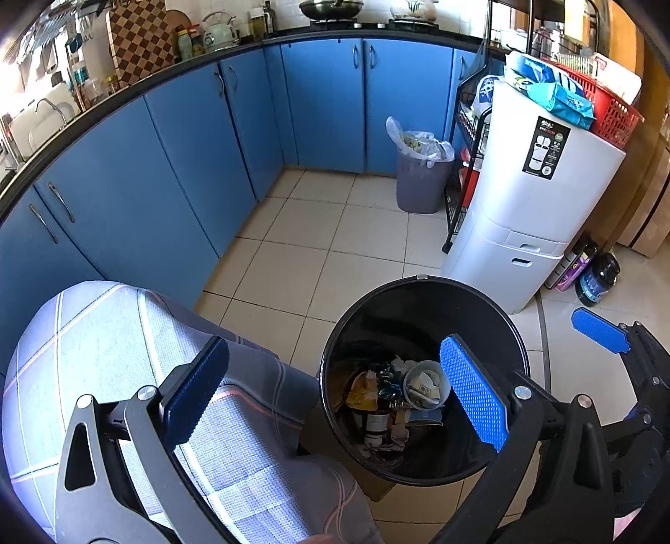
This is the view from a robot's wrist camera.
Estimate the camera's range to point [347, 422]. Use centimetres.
37.9 cm
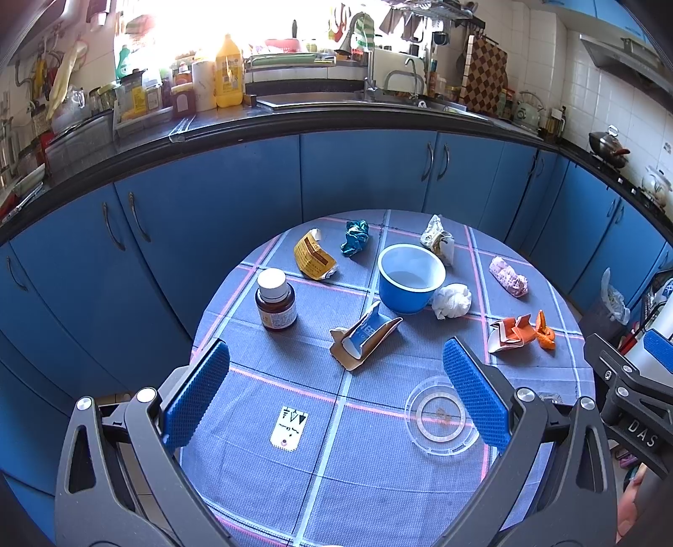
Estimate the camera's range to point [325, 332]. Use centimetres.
29.6 cm
